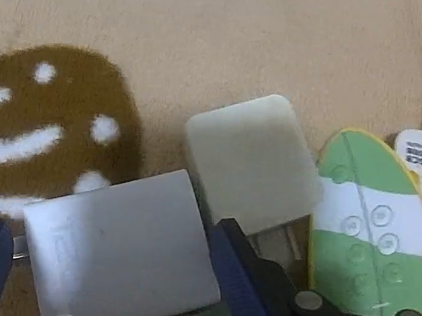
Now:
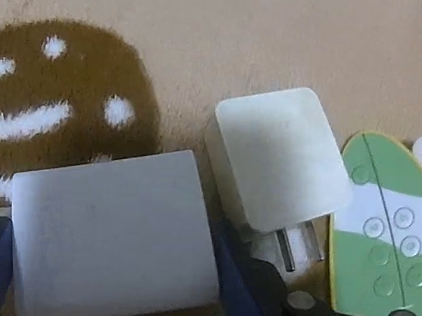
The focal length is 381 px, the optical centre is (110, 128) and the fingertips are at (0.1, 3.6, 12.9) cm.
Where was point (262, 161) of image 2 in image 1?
[234, 170]
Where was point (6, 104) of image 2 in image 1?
[4, 130]
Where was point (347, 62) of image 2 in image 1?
[330, 59]
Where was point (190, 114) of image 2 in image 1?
[171, 127]
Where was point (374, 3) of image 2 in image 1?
out of view
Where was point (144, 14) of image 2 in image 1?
[127, 32]
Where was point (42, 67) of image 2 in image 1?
[34, 93]
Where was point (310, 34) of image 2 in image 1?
[291, 34]
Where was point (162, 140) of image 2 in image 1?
[145, 154]
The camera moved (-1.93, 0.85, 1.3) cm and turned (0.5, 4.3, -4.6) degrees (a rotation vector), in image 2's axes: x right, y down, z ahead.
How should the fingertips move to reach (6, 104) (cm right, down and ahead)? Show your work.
Same point in image 1: (4, 130)
Lens distortion: small
With the camera's turn undone = (4, 130) rotated by (-0.5, -4.3, 4.6) degrees = (-27, 124)
Parallax in x = -27 − 6 = -33 px
Pixels from centre = -27 − 110 = -137 px
Depth = (focal length × move right − pixels from centre × move ahead) / parallax = (381 × (-1.93) − (-137) × 1.3) / (-33) = (-735.33 − (-178.1)) / (-33) = -557.23 / (-33) = 16.9 cm
Right of the camera = (x − centre x) × depth / focal length = (6 − 110) × 16.9 / 381 = -4.6 cm
Down from the camera = (y − centre y) × depth / focal length = (104 − 128) × 16.9 / 381 = -1.1 cm
Offset = (right, down, depth) − fingertips = (-4.6, -1.1, 16.9) − (0.1, 3.6, 12.9) = (-4.7, -4.7, 4.0) cm
If I closed now, would that point be between the fingertips? no
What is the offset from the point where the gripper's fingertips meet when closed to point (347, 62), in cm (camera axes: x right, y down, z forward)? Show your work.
Same point in image 1: (330, 59)
Lens distortion: too large to triangulate
Depth ≈ 16.5 cm
Right of the camera ≈ 12.2 cm
Down from the camera ≈ -3.4 cm
Offset = (right, down, depth) − fingertips = (12.2, -3.4, 16.5) − (0.1, 3.6, 12.9) = (12.1, -7.0, 3.6) cm
If I closed now, would that point be between the fingertips? no
